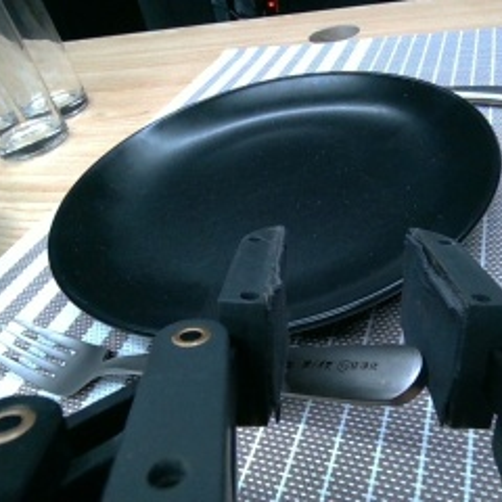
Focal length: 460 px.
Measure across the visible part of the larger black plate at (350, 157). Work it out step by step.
Actual size ≈ 19.4 cm
Opposite edges: (50, 252), (499, 162)
Size in pixels = √((499 - 50)² + (252 - 162)²) = 458 px
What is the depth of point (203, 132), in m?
0.289
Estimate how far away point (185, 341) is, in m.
0.069
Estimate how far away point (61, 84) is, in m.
0.391
